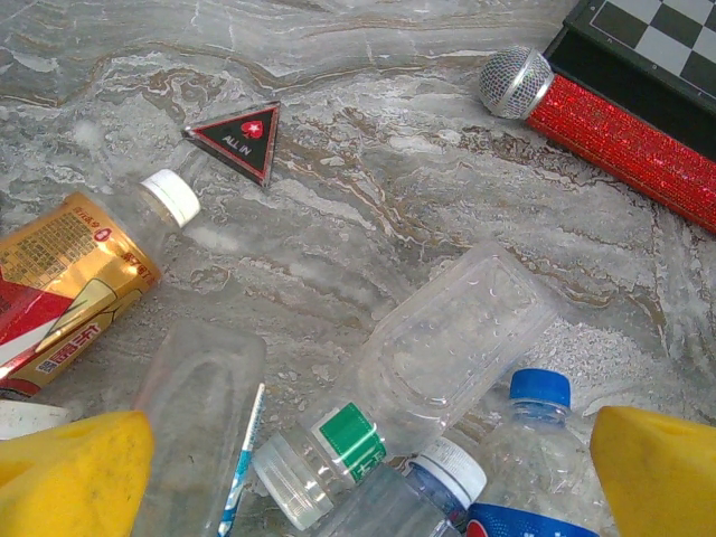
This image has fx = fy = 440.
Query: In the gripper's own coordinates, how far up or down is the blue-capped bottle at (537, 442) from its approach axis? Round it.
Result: Down 9 centimeters.
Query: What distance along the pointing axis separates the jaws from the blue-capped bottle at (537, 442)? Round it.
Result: ~8 centimeters.
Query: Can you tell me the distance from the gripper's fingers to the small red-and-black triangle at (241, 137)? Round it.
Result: ~24 centimeters.
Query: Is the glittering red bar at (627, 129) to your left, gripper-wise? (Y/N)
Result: N.
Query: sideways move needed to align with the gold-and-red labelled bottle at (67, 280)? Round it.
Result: Left 13 centimeters.
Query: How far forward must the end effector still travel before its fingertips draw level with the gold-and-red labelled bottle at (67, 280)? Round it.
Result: ~10 centimeters.
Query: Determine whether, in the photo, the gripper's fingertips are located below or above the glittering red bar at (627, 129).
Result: Below.
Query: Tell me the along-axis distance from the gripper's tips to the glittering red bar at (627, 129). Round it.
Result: ~25 centimeters.
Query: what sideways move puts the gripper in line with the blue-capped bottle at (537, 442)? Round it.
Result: Right 8 centimeters.
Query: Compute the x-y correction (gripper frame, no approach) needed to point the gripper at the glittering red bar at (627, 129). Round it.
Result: Right 18 centimeters, up 3 centimeters.
